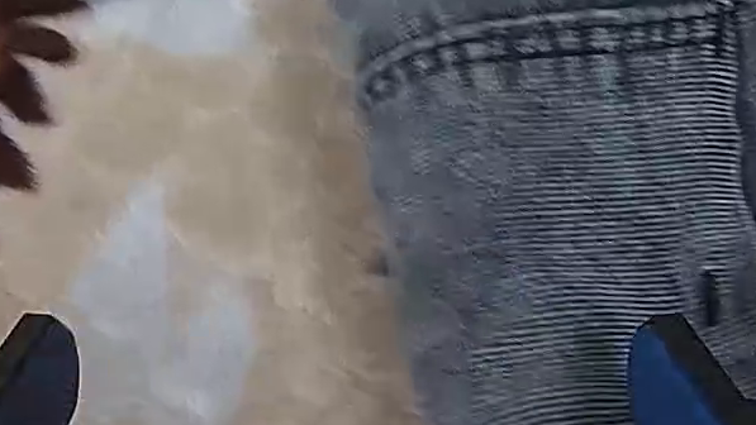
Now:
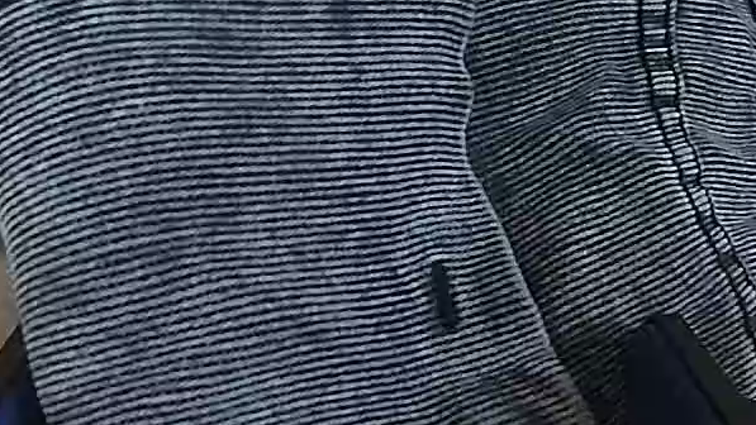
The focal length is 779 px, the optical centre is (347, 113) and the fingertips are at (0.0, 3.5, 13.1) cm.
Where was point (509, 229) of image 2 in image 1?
out of view
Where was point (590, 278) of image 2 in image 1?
out of view
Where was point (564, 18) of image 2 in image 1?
out of view
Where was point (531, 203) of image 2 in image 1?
out of view
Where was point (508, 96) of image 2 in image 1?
out of view
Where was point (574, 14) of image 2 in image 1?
out of view
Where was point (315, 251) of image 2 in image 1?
[607, 258]
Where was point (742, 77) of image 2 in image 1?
out of view
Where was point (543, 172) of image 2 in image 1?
out of view
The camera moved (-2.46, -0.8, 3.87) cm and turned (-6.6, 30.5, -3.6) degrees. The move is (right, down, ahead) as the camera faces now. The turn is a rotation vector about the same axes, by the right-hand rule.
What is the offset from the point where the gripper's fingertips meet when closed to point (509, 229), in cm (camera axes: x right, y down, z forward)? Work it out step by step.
Match in image 1: out of view, so can't triangulate
Estimated depth ~ 12.0 cm
Right of the camera = (x - centre x) * depth / focal length = (509 - 347) * 12.0 / 779 = 2.5 cm
Down from the camera = (y - centre y) * depth / focal length = (229 - 113) * 12.0 / 779 = 1.8 cm
Offset = (right, down, depth) - fingertips = (2.5, 1.8, 12.0) - (0.0, 3.5, 13.1) = (2.5, -1.7, -1.1) cm
Between the fingers? no
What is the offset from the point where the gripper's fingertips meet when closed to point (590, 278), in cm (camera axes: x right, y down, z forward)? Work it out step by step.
Match in image 1: out of view, so can't triangulate
Estimated depth ~ 11.6 cm
Right of the camera ~ 3.8 cm
Down from the camera ~ 2.6 cm
Offset = (right, down, depth) - fingertips = (3.8, 2.6, 11.6) - (0.0, 3.5, 13.1) = (3.8, -0.9, -1.5) cm
Between the fingers? maybe
